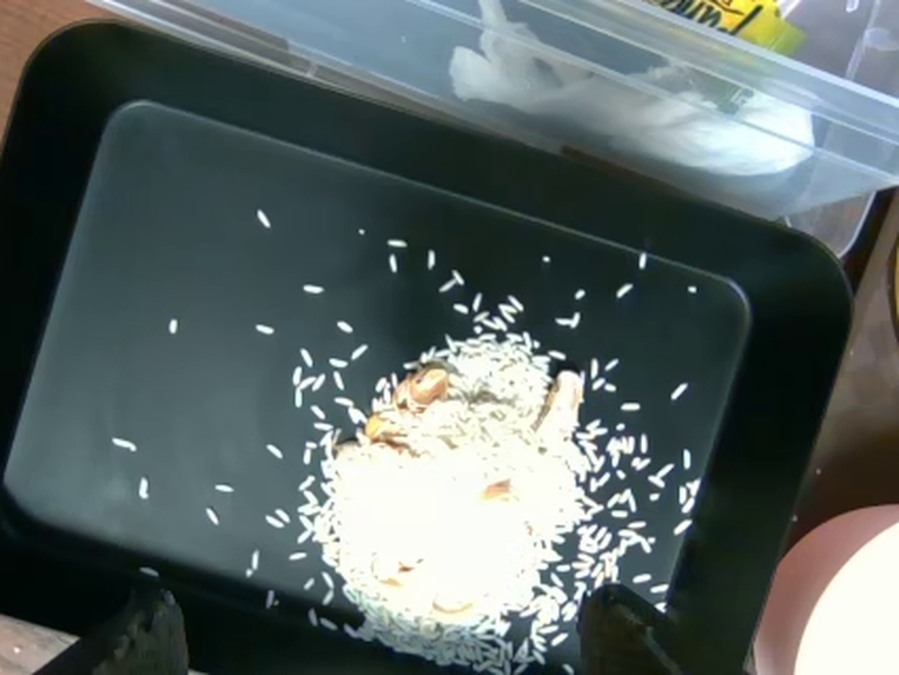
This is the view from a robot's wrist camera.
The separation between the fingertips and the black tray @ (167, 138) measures 0.208 meters.
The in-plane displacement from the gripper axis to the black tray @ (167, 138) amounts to 0.075 meters left and 0.043 meters up.
